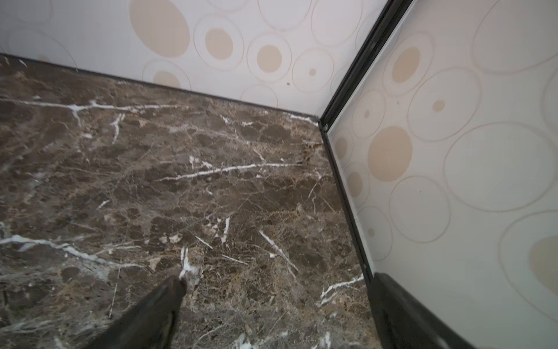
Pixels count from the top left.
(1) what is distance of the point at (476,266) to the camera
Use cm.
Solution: Roughly 24.8 centimetres.
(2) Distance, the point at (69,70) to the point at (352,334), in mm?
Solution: ~665 millimetres
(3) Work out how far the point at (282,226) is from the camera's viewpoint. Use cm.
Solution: Approximately 34.0 centimetres.
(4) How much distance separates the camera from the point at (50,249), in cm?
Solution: About 23.3 centimetres.
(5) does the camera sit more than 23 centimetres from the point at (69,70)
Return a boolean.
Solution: true
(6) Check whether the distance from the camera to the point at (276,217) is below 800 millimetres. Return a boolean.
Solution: true
